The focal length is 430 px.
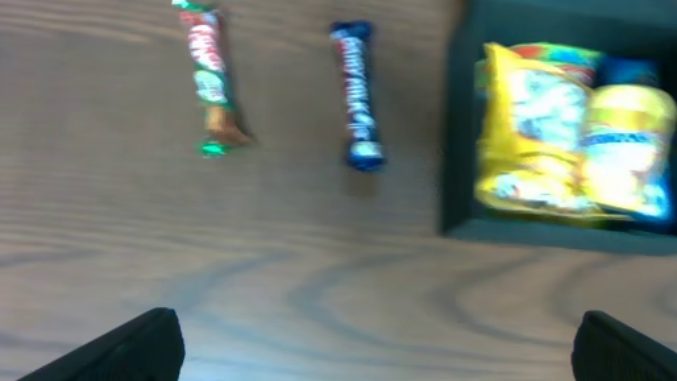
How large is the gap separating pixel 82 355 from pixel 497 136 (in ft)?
0.980

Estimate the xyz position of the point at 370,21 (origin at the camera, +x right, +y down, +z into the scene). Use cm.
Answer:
(3.1, -15.9, 39.8)

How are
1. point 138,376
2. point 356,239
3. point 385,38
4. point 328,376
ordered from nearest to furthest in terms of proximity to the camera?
point 138,376 → point 328,376 → point 356,239 → point 385,38

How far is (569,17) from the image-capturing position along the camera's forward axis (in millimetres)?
338

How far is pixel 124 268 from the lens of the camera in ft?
1.101

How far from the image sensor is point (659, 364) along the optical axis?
0.213ft

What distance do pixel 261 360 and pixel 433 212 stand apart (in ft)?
0.579

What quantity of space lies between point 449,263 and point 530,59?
179 millimetres

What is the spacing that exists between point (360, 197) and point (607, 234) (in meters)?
0.186

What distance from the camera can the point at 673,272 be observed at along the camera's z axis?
351mm

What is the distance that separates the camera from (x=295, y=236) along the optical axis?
34.6 centimetres

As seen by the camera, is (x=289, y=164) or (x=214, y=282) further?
(x=289, y=164)

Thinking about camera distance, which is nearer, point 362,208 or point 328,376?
point 328,376

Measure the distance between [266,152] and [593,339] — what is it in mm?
307

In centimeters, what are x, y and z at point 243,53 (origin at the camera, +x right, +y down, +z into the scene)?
(-8.4, -12.2, 38.5)

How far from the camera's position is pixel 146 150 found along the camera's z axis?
0.359 m

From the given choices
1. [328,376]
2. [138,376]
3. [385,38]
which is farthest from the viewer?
[385,38]

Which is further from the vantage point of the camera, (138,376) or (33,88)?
(33,88)

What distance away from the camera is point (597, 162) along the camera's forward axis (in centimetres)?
30.4

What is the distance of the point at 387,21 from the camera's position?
40.0 cm

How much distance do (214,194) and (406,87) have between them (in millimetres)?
190

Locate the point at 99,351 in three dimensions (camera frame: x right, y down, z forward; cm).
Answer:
(-4.0, 2.7, 7.5)

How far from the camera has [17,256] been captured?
1.100 ft
